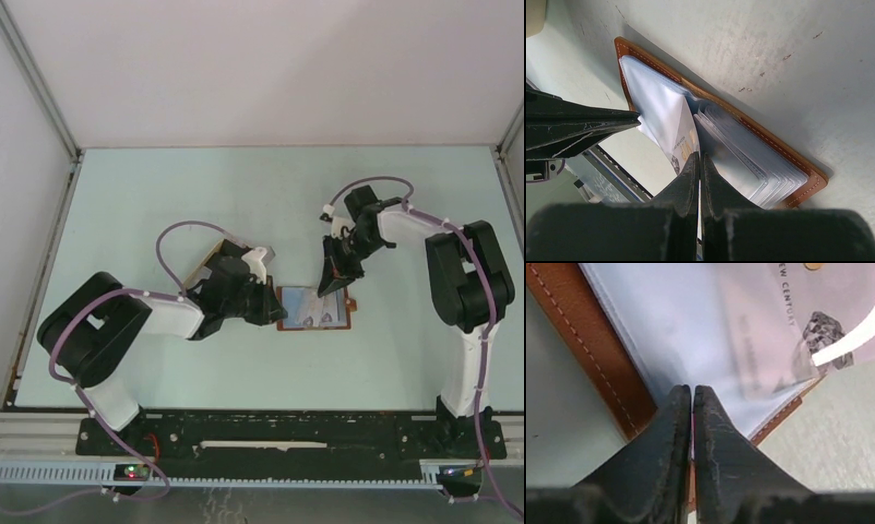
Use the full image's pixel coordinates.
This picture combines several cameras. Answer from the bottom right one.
The depth of the card at column 799, row 273 is 16 cm.
Measured from the camera, point column 864, row 446 sits behind the holder at column 556, row 284 by 8 cm.
The distance between the lens and point column 619, row 332 is 14 cm.
Measured from the camera, point column 820, row 307 is 16 cm away.
Subtracting the depth of point column 531, row 357 from that of point column 773, row 326 gives 3 cm.
The range from the camera to point column 777, row 322 is 16 cm.
